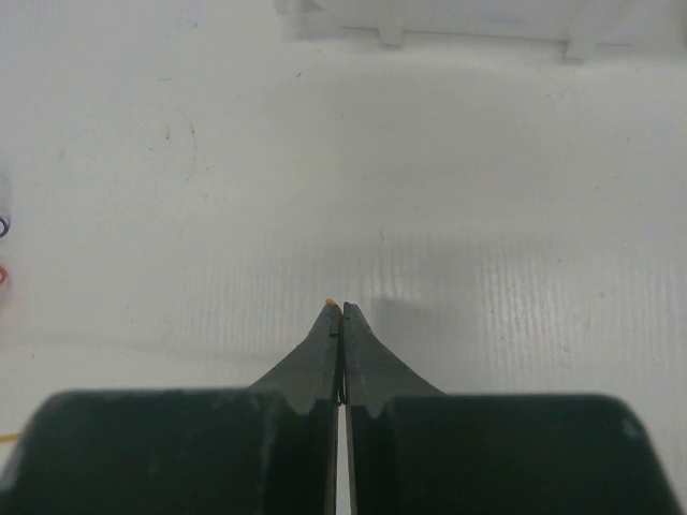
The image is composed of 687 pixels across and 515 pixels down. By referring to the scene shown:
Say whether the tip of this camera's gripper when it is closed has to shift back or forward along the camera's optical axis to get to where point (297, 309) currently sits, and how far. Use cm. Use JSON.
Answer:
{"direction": "forward", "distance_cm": 6.9}

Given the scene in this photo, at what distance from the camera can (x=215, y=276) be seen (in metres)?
0.231

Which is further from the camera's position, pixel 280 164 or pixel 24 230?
pixel 24 230

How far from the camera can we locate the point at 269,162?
0.754ft

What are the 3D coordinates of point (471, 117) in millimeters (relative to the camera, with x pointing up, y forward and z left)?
(72, 207, -63)

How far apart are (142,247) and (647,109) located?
0.269 metres

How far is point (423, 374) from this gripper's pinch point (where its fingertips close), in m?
0.074

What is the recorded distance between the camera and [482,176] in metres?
0.203

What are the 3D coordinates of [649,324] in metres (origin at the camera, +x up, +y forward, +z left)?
(-0.027, 0.181, -0.133)

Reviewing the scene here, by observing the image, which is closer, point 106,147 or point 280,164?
point 280,164

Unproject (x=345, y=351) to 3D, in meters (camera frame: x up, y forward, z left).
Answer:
(-0.021, 0.100, 0.000)

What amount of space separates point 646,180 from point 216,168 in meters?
0.215

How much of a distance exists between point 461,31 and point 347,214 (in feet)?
0.347

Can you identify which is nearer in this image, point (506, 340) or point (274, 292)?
point (506, 340)

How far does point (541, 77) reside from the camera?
20.0cm

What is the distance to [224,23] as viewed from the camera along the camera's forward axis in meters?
0.244

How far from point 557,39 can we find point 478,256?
0.109 meters

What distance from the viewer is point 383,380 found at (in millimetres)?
81

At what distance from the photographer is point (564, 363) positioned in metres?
0.188

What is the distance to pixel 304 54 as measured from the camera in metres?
0.231

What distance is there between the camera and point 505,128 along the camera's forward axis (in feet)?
0.664

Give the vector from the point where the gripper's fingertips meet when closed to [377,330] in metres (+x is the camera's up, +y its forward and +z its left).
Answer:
(-0.016, 0.059, -0.017)

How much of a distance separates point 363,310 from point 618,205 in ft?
0.418

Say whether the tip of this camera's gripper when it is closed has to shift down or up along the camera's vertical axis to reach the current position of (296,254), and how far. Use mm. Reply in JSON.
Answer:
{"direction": "up", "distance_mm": 22}

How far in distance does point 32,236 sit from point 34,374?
0.283 feet
